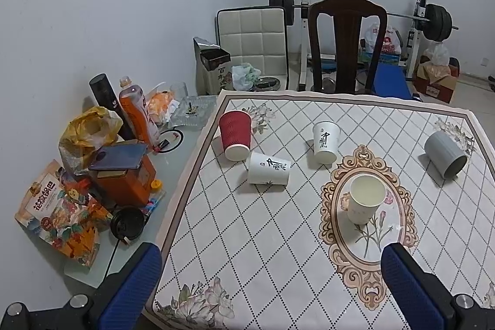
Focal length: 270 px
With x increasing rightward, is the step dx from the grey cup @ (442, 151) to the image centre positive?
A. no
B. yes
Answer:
A. no
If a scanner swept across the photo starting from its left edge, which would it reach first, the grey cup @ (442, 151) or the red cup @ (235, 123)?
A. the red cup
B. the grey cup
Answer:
A. the red cup
